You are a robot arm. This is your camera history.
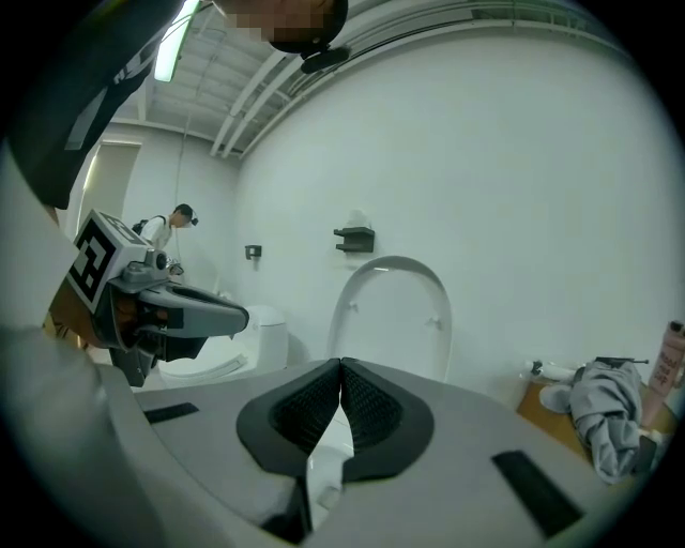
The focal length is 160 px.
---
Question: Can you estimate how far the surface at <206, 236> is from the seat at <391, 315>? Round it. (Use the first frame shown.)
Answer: 270 centimeters

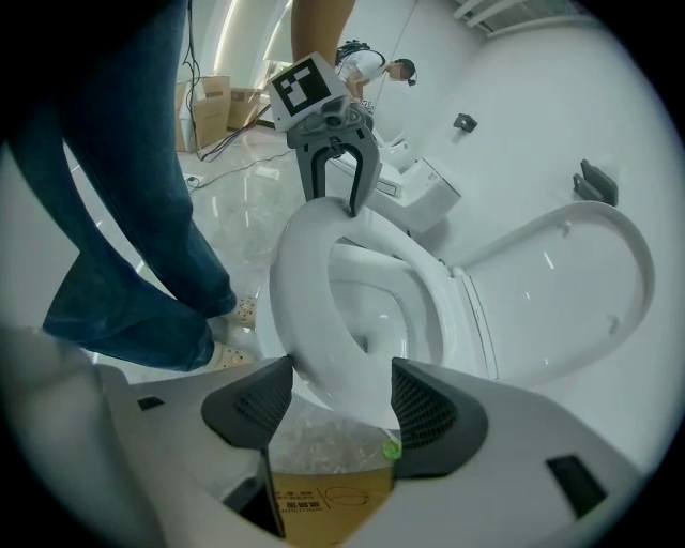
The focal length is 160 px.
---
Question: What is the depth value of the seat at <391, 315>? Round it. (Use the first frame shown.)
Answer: 48 centimeters

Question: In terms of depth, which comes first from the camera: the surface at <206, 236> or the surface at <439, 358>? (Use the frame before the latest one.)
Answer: the surface at <439, 358>

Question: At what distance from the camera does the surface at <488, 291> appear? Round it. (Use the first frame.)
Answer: 46 centimeters

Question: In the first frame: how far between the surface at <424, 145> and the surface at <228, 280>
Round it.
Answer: 275 centimeters

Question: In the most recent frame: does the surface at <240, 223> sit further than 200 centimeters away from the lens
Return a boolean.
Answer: false

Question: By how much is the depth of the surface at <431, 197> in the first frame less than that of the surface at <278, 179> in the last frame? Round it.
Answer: 57 centimeters

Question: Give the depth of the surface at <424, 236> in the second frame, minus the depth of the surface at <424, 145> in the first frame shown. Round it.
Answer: 54 centimeters

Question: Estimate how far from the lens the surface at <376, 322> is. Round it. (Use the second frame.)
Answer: 52 centimeters

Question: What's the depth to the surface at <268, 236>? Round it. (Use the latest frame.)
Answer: 83 centimeters

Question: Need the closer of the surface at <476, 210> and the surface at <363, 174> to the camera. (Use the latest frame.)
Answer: the surface at <363, 174>

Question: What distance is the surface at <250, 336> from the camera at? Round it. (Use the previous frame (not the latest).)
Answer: 86 centimeters

